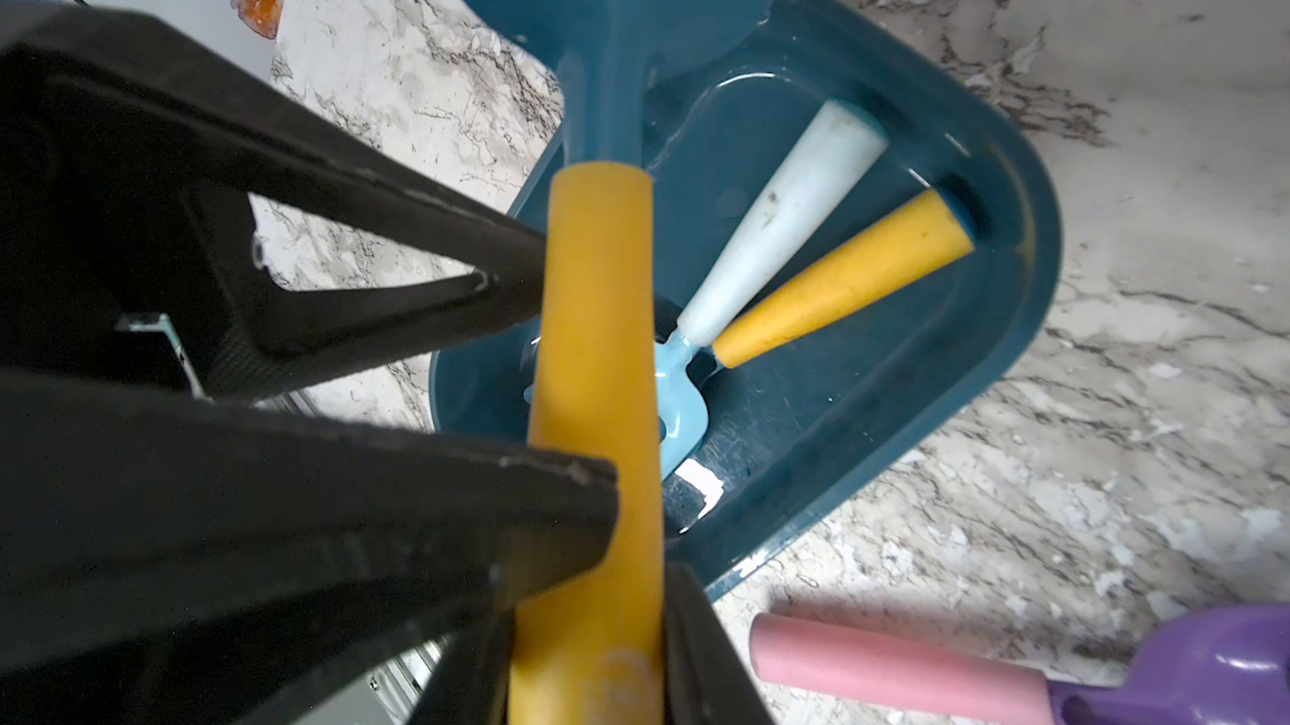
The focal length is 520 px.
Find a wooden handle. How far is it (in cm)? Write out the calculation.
Location: (916, 240)
Opposite edges: (824, 257), (852, 312)
Size in the image = √((852 − 824)² + (312 − 257)²) = 62 px
True size ≈ 2.2 cm
Depth = focal length × true size / size in the image = 520 × 2.2 / 62 = 18.5 cm
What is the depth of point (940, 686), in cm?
18.7
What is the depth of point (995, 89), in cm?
18.7
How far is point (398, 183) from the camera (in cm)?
7.7
